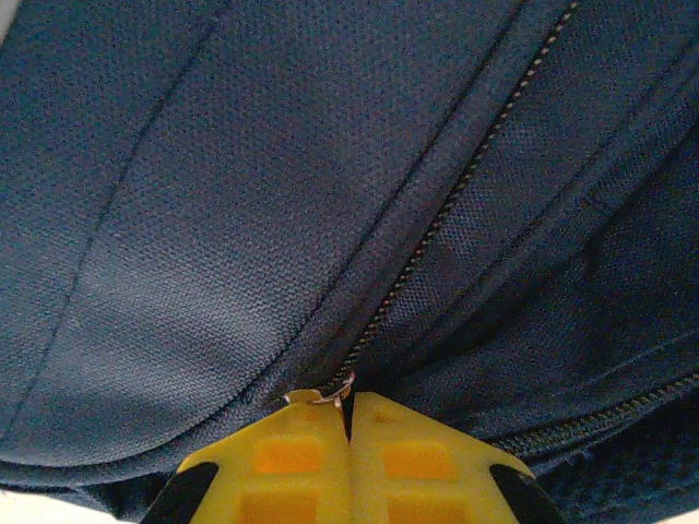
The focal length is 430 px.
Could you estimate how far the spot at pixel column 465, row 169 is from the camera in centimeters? Roughly 7.7cm
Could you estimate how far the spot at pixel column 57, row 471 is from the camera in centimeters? Roughly 10.5cm
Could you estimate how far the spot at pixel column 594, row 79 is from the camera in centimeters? Roughly 7.6cm
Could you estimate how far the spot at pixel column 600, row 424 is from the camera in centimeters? Roughly 9.2cm
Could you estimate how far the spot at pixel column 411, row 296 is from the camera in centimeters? Roughly 8.7cm
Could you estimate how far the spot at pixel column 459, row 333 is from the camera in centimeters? Roughly 9.7cm
